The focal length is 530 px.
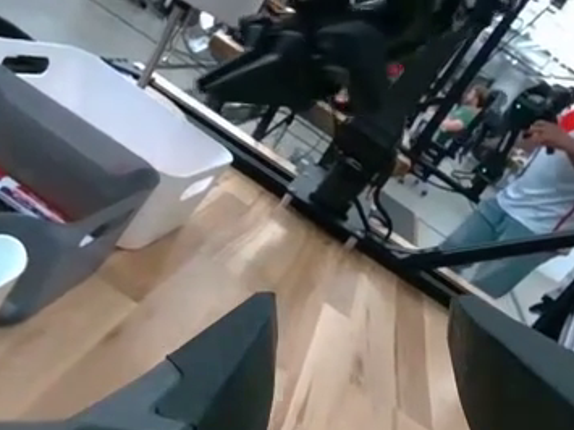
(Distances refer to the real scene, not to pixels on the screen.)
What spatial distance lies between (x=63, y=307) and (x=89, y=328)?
0.073ft

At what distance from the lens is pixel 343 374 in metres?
0.46

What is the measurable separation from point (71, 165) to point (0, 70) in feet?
0.28

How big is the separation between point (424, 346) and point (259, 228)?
23.7 centimetres

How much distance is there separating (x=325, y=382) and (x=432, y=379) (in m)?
0.16

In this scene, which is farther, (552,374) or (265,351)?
(265,351)

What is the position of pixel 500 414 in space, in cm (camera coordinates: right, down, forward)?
(3.4, 3.2, 8.0)

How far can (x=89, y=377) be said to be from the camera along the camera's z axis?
12.29 inches

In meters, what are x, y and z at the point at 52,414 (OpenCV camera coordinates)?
(-0.123, 0.105, 0.280)

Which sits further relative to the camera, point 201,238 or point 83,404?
point 201,238

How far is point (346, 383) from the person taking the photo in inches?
17.56

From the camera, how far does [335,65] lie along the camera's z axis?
37.8 centimetres

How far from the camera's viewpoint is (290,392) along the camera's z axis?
398 millimetres

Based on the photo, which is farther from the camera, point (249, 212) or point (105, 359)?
point (249, 212)

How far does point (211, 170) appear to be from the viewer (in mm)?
463

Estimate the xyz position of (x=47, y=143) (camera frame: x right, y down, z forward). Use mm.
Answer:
(-179, -54, 409)

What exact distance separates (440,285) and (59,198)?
20.93 inches

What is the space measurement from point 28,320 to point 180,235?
198mm

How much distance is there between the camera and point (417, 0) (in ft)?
1.33

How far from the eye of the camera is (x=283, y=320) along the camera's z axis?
47.9 cm

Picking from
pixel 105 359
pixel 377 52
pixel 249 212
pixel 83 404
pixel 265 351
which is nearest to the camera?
pixel 265 351

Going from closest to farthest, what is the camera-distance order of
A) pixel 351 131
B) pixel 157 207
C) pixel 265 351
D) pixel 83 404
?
pixel 265 351
pixel 83 404
pixel 157 207
pixel 351 131

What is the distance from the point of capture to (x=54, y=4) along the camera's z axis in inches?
161.92
